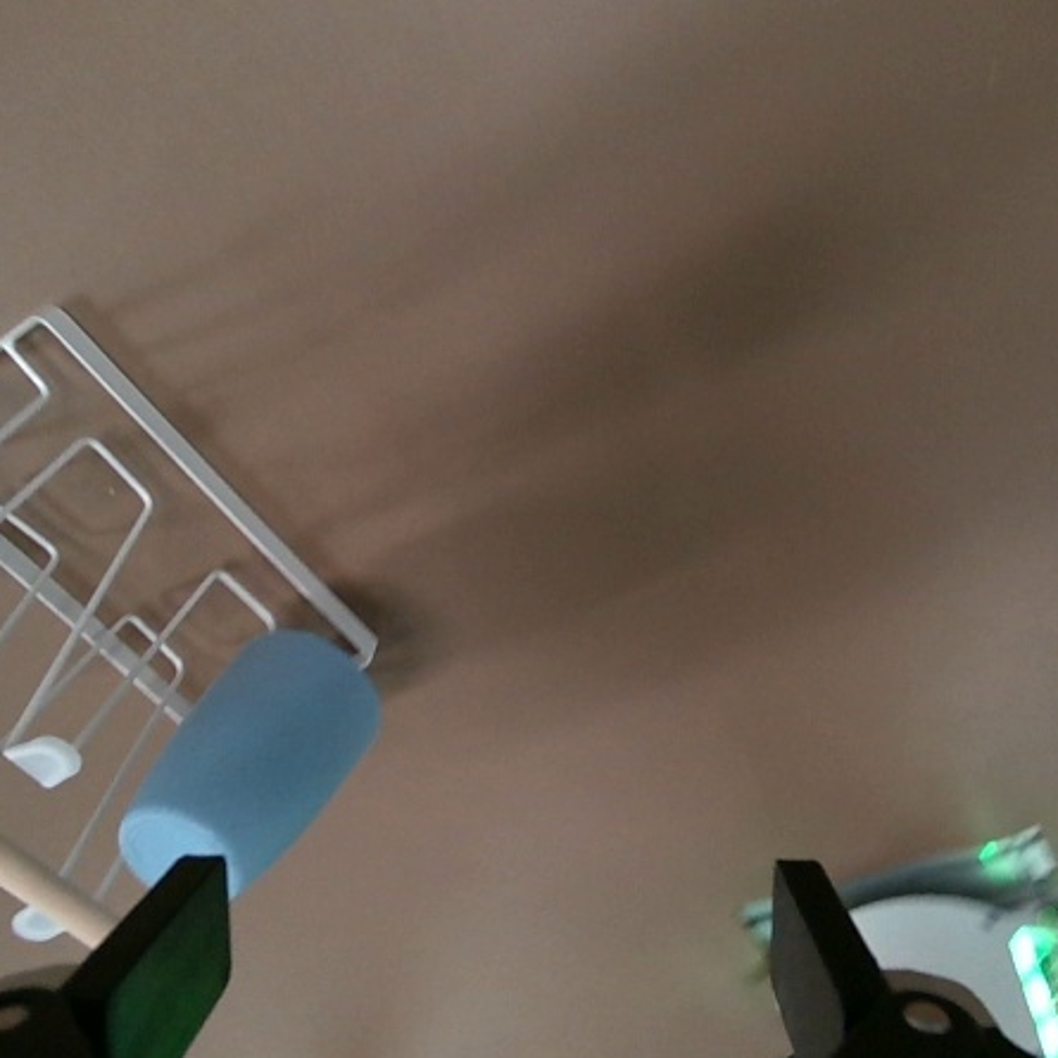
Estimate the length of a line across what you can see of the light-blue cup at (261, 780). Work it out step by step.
Actual span ~ 6.9 cm
Edges: (184, 723), (312, 818)
Span in pixels = sqrt((312 - 184)**2 + (818 - 723)**2) = 159 px
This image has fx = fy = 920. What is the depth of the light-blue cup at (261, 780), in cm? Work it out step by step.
Depth = focal length * actual span / span in pixels = 920 * 6.9 / 159 = 39.9 cm
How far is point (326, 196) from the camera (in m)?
0.36
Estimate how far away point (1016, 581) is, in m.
0.44
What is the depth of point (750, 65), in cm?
32.6
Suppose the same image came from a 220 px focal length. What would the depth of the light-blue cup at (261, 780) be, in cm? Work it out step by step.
Depth = focal length * actual span / span in pixels = 220 * 6.9 / 159 = 9.5 cm
